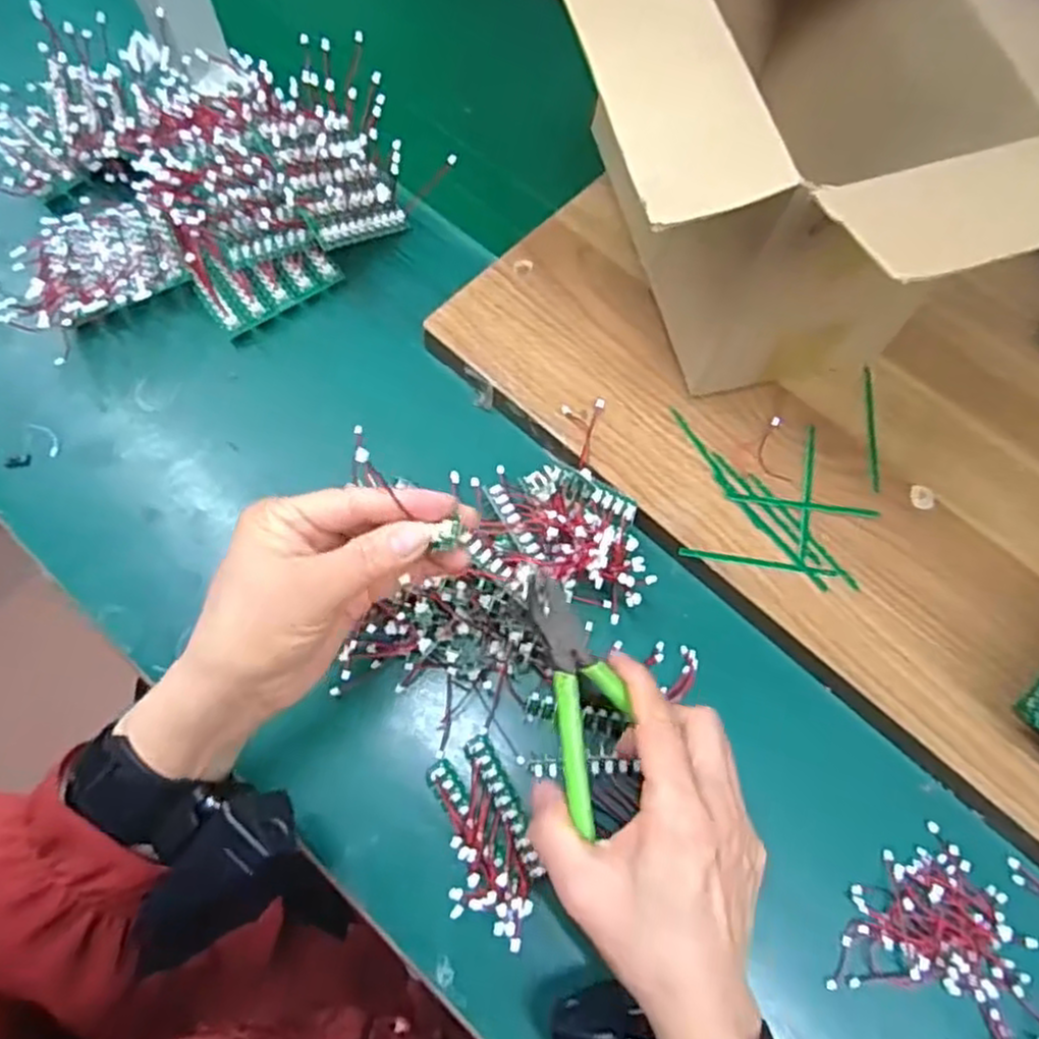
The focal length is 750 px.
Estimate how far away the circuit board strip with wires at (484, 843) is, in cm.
36.4
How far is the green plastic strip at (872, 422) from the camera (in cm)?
46.2
